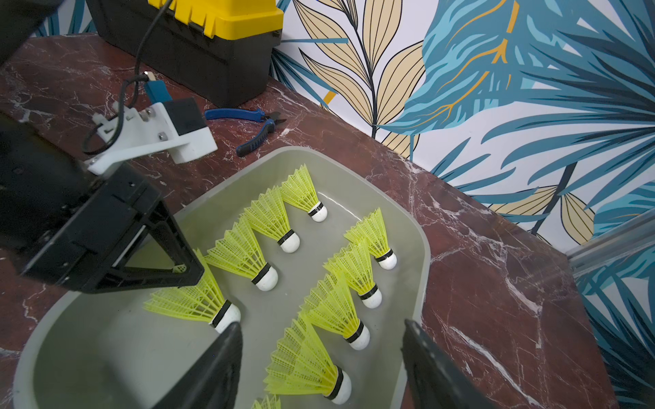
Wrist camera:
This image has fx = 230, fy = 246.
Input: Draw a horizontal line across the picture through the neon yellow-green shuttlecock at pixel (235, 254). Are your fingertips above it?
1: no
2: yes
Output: 1
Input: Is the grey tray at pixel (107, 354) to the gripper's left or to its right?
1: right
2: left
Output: 2
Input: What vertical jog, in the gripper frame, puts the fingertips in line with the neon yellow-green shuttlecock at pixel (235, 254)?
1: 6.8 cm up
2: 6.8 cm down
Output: 2
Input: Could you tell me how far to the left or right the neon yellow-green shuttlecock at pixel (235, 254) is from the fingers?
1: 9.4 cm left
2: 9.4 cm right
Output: 1
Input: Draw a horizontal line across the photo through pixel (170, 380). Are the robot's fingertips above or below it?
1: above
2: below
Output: 1
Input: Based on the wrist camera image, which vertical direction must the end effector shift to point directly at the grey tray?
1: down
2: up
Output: 1
